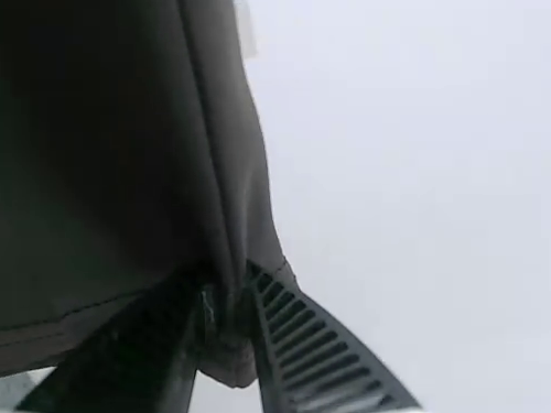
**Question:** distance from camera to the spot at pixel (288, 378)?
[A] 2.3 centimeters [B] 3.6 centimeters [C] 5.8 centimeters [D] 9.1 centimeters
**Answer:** D

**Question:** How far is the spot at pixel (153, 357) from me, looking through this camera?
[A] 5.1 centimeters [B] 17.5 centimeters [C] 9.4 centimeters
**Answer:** C

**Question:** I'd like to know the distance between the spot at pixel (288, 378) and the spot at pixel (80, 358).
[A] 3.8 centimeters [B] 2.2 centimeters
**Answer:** A

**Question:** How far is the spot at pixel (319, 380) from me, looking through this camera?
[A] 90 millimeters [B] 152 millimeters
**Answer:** A

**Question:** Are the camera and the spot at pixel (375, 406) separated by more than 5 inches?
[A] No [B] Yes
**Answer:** A

